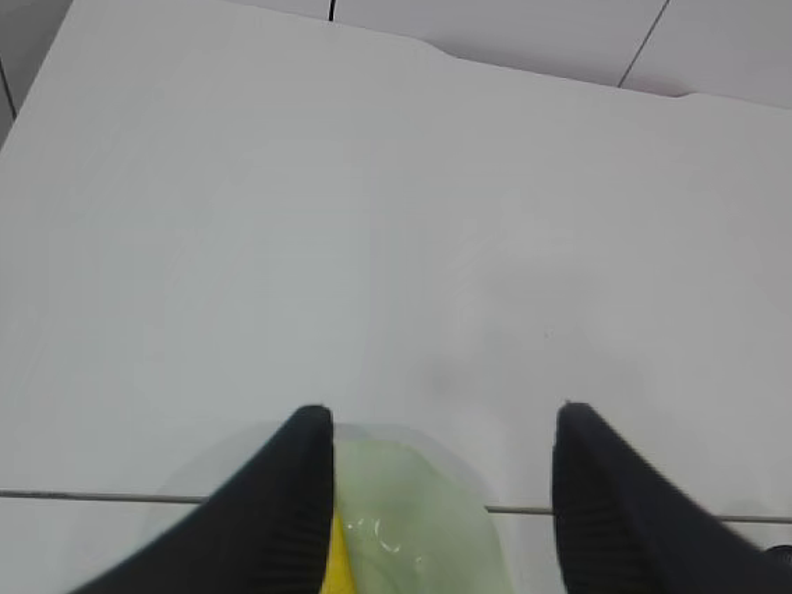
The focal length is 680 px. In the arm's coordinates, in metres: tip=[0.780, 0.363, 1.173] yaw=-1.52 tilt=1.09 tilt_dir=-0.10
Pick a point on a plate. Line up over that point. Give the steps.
Plate: at (432, 547)
Going straight down, the gripper lands: below the image
Error right in the image ≈ 0.101 m
Error up in the image ≈ 0.110 m
Image right, in the arm's axes = (cos(yaw), sin(yaw)) = (cos(-1.52), sin(-1.52)) = (0.051, -0.999)
Image up, in the arm's axes = (-sin(yaw), cos(yaw)) = (0.999, 0.051)
Move = error right × image right + error up × image up = 0.101 × (0.051, -0.999) + 0.110 × (0.999, 0.051) = (0.115, -0.095) m
Target = tip + move = (0.780, 0.363) + (0.115, -0.095) = (0.895, 0.268) m
Distance to move = √(0.115² + (-0.095)²) = 0.149 m
Lined up before the move (within 0.02 m)? 0.149 ≥ 0.02, so no
